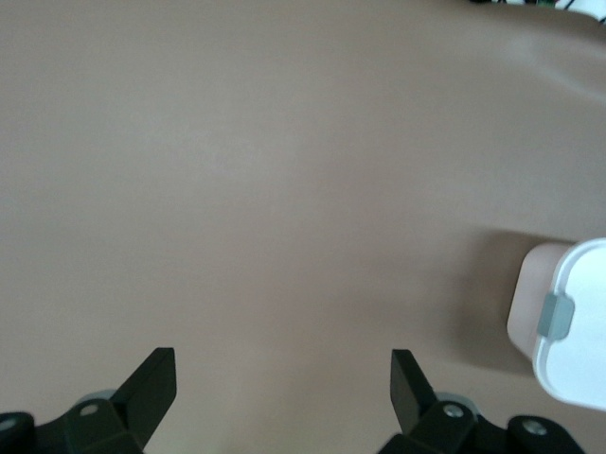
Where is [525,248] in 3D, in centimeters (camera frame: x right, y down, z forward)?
(38.8, 3.1, 64.6)

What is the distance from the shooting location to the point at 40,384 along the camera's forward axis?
699 millimetres

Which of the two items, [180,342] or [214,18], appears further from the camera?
[180,342]

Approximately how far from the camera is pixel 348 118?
637mm

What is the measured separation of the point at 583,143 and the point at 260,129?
55.9 centimetres

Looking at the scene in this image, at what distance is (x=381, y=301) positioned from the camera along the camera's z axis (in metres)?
0.663

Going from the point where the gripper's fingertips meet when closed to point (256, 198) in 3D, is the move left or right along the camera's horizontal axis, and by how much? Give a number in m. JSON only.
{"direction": "left", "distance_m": 0.078}

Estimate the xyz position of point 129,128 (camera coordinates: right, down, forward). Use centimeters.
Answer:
(-31.5, -18.4, 65.0)

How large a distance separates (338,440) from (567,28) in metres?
0.830

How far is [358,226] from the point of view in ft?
2.142

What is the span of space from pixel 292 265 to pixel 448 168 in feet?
1.060

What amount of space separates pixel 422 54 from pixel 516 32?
0.525ft

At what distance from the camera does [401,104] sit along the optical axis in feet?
2.073

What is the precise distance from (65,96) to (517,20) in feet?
2.606

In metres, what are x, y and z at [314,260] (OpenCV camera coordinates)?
(0.016, 0.053, 0.661)

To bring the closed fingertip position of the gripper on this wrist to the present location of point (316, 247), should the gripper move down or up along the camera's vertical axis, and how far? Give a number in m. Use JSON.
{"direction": "up", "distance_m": 0.033}

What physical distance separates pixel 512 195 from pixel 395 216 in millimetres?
208

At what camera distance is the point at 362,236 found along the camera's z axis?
654mm

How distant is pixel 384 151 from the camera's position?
640mm

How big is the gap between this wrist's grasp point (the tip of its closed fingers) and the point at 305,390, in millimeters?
570

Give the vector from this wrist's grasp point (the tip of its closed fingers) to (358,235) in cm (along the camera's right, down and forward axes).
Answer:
(10.3, -5.3, 49.0)

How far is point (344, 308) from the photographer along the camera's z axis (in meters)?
0.667

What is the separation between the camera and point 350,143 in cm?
64.0

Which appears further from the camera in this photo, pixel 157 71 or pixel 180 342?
pixel 180 342
